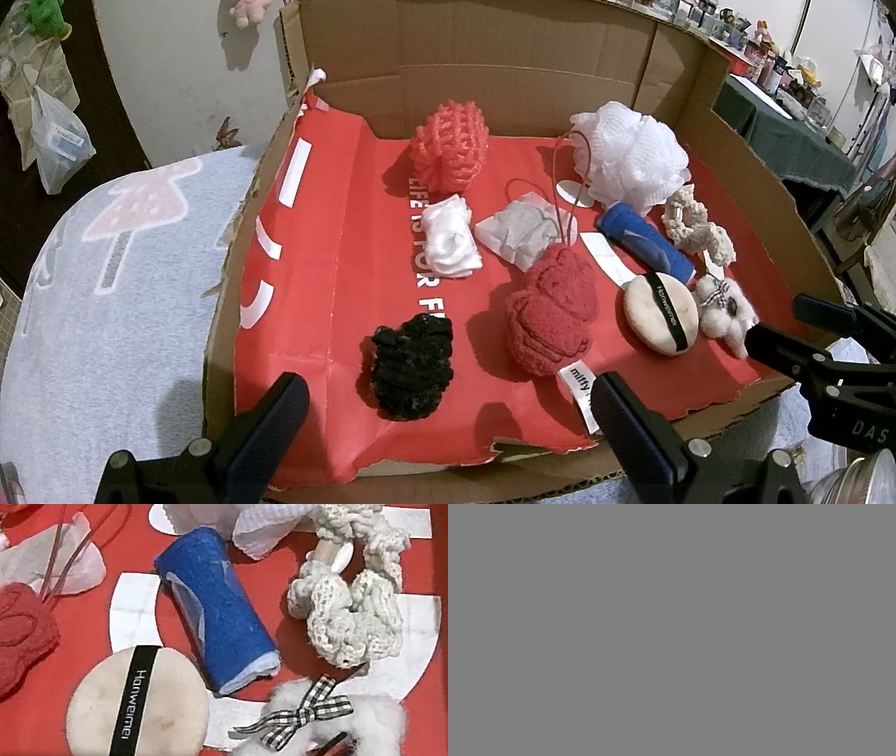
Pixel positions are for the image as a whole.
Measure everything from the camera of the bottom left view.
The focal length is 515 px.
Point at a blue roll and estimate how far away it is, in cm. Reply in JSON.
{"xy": [219, 614], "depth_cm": 18.3}
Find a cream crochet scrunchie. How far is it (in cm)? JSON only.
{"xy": [352, 590], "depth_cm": 17.1}
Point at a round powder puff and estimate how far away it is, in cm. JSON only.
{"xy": [138, 727], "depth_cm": 16.3}
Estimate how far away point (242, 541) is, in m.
0.205
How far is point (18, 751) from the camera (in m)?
0.173
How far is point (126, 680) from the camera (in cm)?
17.3
